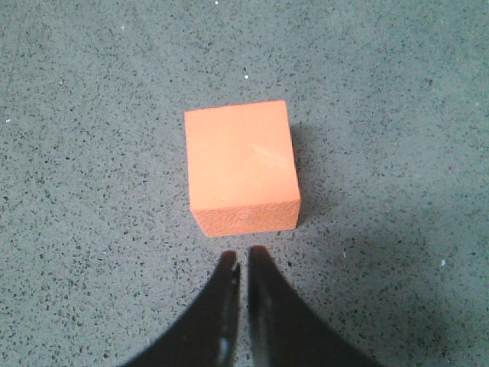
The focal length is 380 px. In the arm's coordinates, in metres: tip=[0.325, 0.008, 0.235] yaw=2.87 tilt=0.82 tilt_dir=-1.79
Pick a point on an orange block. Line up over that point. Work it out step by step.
Orange block: pixel (243, 186)
Spot straight below the gripper: (251, 278)
Error right in the image ≈ -0.006 m
Error up in the image ≈ 0.060 m
Image right, in the arm's axes = (cos(yaw), sin(yaw)) = (cos(2.87), sin(2.87)) = (-0.963, 0.268)
Image up, in the arm's axes = (-sin(yaw), cos(yaw)) = (-0.268, -0.963)
Move = error right * image right + error up * image up = -0.006 * (-0.963, 0.268) + 0.060 * (-0.268, -0.963) = (-0.010, -0.059) m
New position = tip + move = (0.325, 0.008) + (-0.010, -0.059) = (0.315, -0.051) m
Length of the move = sqrt((-0.010)^2 + (-0.059)^2) = 0.060 m
Lined up already (within 0.02 m)? 0.060 >= 0.02, so no
